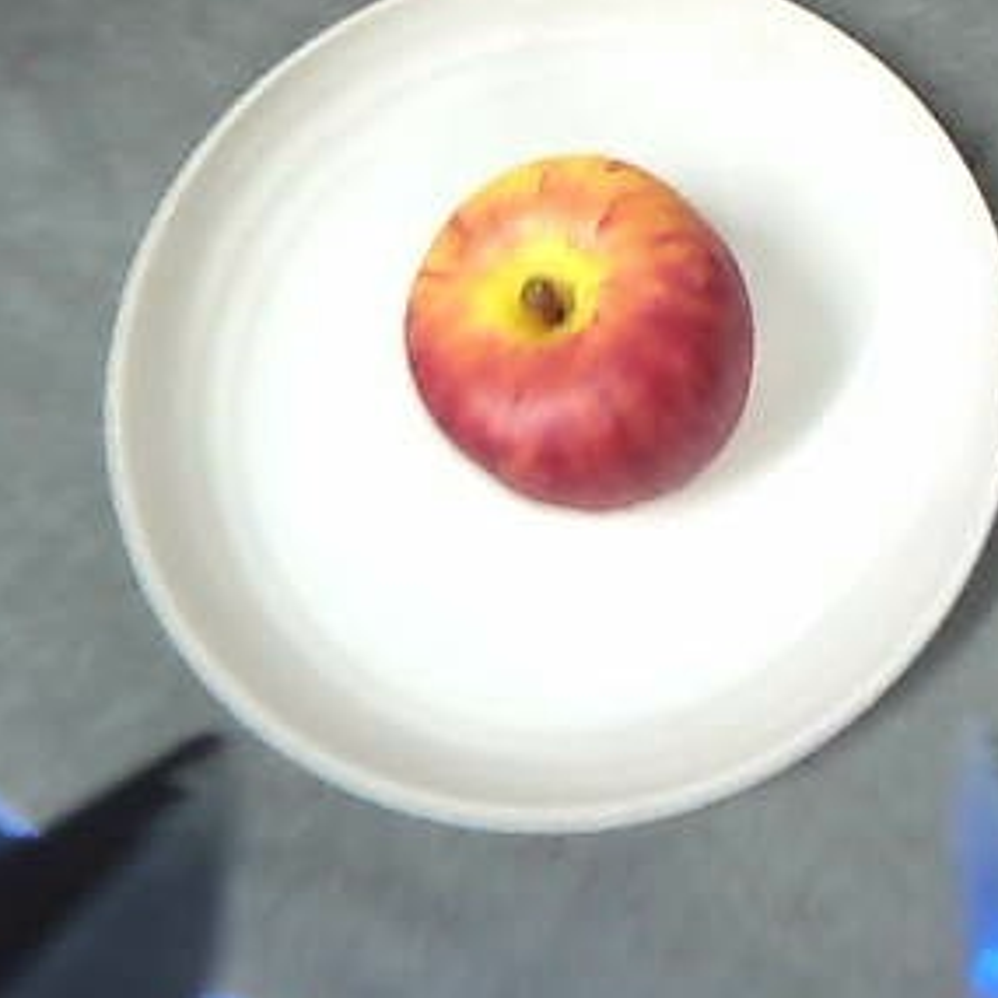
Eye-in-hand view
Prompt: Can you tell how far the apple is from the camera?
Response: 30.5 cm

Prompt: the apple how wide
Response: 7.2 cm

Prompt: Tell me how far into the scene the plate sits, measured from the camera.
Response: 34.9 cm

